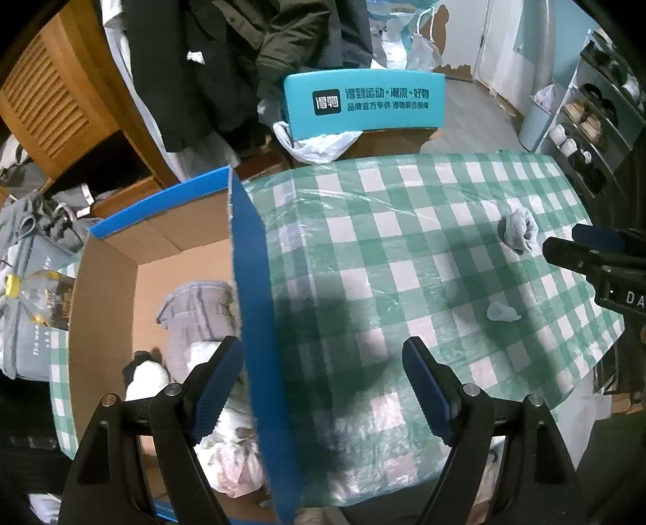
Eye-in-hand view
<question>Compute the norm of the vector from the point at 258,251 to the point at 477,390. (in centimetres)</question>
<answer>21.7 cm</answer>
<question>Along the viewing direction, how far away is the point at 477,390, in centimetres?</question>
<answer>6.7 cm</answer>
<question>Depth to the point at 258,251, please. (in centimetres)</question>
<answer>23.9 cm</answer>
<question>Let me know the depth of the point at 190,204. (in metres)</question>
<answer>0.226 m</answer>
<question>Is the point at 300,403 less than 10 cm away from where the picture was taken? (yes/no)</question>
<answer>no</answer>
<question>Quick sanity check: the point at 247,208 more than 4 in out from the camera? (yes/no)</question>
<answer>yes</answer>
